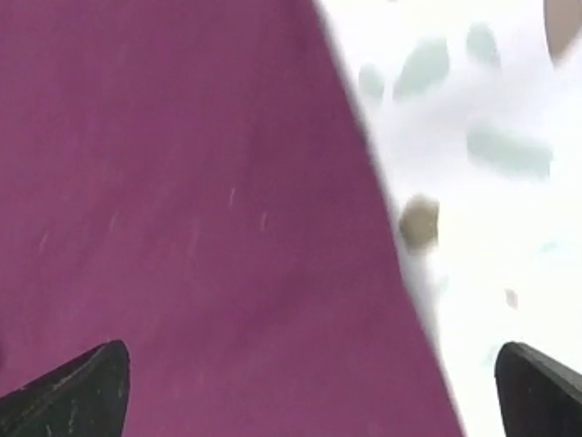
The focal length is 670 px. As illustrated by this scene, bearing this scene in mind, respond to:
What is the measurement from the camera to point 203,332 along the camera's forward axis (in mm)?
264

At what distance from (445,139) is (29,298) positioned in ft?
0.589

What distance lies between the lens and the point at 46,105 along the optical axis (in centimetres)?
24.3

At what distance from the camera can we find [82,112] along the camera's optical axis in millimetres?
241

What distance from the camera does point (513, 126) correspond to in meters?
0.211

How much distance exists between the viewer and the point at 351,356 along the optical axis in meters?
0.253

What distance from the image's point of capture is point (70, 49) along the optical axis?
0.765ft

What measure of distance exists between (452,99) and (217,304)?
115mm

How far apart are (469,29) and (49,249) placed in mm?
176

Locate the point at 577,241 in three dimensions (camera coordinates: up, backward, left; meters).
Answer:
(-0.008, -0.218, -0.096)

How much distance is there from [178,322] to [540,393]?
17.4cm

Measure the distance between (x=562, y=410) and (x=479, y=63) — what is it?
5.07 inches

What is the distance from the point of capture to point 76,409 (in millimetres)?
116

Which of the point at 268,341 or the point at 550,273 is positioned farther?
the point at 268,341

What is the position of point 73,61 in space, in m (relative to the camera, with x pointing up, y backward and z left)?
(0.053, -0.234, 0.074)

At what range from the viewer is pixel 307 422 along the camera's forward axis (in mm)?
269

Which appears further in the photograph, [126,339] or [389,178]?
[126,339]

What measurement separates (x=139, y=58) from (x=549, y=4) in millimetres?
130

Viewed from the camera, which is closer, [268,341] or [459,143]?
[459,143]

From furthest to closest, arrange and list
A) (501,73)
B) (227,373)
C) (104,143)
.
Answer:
(227,373) > (104,143) > (501,73)

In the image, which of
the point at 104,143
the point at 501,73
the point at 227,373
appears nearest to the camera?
the point at 501,73

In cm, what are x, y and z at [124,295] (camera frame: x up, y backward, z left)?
(-3.1, -26.6, 6.6)

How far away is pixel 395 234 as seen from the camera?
9.14 inches
